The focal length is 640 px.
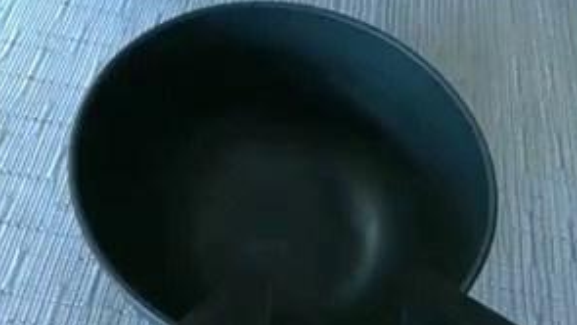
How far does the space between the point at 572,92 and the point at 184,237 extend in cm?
25.1

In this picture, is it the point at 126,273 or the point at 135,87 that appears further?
the point at 135,87

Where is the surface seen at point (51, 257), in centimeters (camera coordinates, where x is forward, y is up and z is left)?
(27.3, -4.1, 10.3)

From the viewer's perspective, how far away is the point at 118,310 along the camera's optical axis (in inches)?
10.37

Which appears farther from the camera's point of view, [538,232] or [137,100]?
[538,232]

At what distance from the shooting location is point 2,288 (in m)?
0.262

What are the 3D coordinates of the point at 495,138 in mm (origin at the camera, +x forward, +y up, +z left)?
(350, 13, -114)

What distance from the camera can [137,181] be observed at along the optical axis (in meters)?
0.258

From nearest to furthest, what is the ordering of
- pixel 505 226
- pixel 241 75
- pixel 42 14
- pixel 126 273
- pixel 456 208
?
1. pixel 126 273
2. pixel 456 208
3. pixel 241 75
4. pixel 505 226
5. pixel 42 14

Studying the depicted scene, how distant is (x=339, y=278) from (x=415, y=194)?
0.160ft

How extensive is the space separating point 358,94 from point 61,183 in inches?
5.59

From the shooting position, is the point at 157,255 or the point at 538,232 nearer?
the point at 157,255

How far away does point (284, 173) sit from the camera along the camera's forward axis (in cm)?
29.4

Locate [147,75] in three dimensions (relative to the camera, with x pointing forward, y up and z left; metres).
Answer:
(0.253, 0.034, 0.056)

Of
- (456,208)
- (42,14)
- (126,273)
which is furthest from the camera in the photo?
(42,14)

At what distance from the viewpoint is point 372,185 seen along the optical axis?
0.287 meters

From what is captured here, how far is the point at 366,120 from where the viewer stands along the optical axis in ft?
0.935

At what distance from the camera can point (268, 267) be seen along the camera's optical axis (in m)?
0.273

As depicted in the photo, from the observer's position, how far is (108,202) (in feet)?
0.773

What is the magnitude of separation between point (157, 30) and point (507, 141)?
0.203 metres

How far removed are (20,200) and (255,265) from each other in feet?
0.363

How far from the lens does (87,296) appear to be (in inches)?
10.42

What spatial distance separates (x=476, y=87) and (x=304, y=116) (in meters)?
0.130
